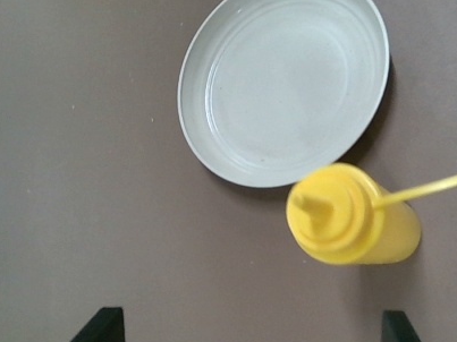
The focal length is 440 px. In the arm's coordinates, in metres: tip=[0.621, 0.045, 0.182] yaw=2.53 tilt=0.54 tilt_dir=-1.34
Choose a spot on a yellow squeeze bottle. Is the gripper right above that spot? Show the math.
Yellow squeeze bottle: at (345, 220)
Where the gripper would land: (369, 290)
Gap right in the image: about 0.027 m (measured parallel to the ground, though from here the point appears left of the landing spot)
Gap up in the image: about 0.038 m
Image right, in the arm's axes = (cos(yaw), sin(yaw)) = (cos(2.53), sin(2.53)) = (-0.819, 0.574)
Image up, in the arm's axes = (-sin(yaw), cos(yaw)) = (-0.574, -0.819)
Move = gap right * image right + gap up * image up = 0.027 * (-0.819, 0.574) + 0.038 * (-0.574, -0.819) = (-0.044, -0.016) m
Goal = tip + move = (0.621, 0.045) + (-0.044, -0.016) = (0.577, 0.029) m
Distance to move = sqrt((-0.044)^2 + (-0.016)^2) = 0.047 m
Lined up (within 0.02 m)? 0.047 >= 0.02, so no
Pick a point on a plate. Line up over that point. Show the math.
Plate: at (281, 84)
Where the gripper would land: (369, 290)
Gap right in the image: about -0.069 m
Gap up in the image: about 0.176 m
Image right, in the arm's axes = (cos(yaw), sin(yaw)) = (cos(2.53), sin(2.53)) = (-0.819, 0.574)
Image up, in the arm's axes = (-sin(yaw), cos(yaw)) = (-0.574, -0.819)
Move = gap right * image right + gap up * image up = -0.069 * (-0.819, 0.574) + 0.176 * (-0.574, -0.819) = (-0.045, -0.184) m
Goal = tip + move = (0.621, 0.045) + (-0.045, -0.184) = (0.576, -0.139) m
Distance to move = sqrt((-0.045)^2 + (-0.184)^2) = 0.189 m
Lined up before moving (within 0.02 m)? 0.189 >= 0.02, so no
